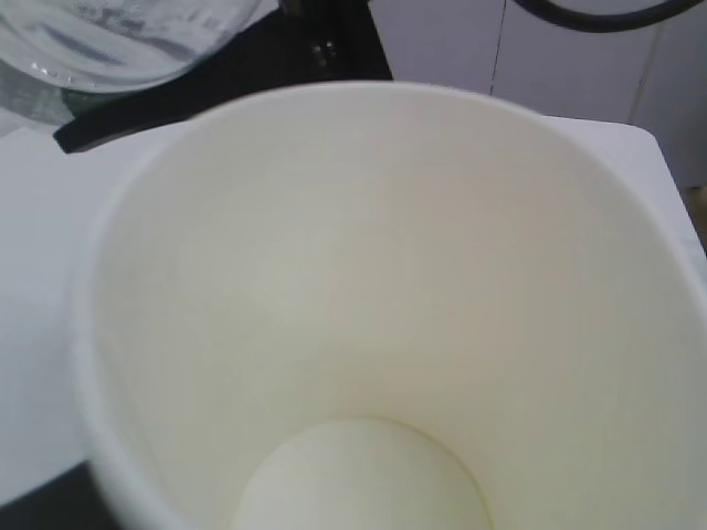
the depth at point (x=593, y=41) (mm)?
1407 millimeters
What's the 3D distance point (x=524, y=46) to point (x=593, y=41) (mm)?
171 millimeters
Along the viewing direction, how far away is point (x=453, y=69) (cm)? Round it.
156 centimeters
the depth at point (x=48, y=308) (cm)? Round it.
32 centimeters
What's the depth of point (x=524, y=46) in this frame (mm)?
1474 millimeters
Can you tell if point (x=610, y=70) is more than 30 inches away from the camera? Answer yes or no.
Yes
